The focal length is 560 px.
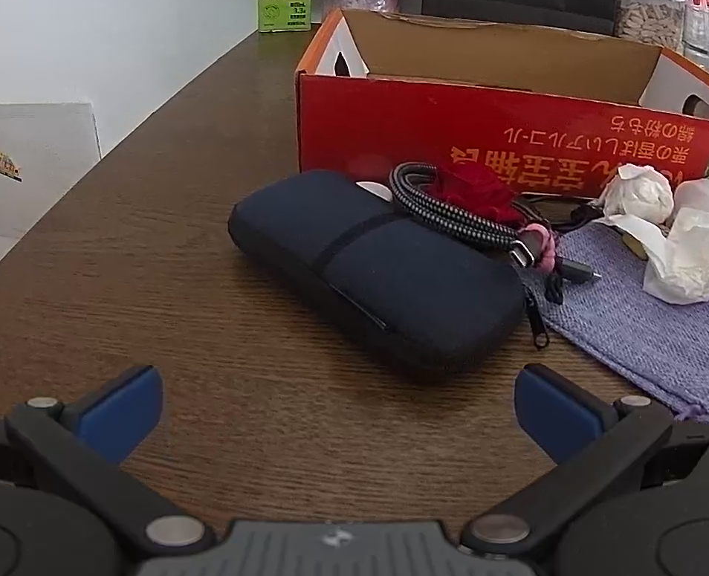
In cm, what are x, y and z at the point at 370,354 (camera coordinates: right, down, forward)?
(0.7, 2.7, 22.7)

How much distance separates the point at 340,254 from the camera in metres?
0.233

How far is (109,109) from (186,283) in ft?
2.642

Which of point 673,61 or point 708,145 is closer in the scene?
point 708,145

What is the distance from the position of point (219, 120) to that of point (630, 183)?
31.4 cm

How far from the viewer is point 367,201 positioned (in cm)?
26.3

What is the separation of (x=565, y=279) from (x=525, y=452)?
0.107 m

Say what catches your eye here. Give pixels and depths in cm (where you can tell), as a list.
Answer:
- navy zip case (373,265): 22.7 cm
- open red cardboard box (538,140): 30.6 cm
- braided cable (449,213)
- purple knit pouch (678,322): 24.1 cm

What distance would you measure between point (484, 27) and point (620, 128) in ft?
0.775

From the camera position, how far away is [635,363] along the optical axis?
216 millimetres

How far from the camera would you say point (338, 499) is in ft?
0.577

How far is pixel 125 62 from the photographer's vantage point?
33.32 inches

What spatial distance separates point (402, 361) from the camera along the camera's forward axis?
0.686ft

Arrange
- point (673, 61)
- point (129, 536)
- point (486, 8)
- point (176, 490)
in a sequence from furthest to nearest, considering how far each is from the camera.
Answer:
point (486, 8) > point (673, 61) > point (176, 490) > point (129, 536)

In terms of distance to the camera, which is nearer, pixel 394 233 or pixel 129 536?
pixel 129 536

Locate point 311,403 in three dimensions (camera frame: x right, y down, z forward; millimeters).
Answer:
(-16, 44, 209)

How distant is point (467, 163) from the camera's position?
28.9cm

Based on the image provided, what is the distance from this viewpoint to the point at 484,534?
2.41 inches
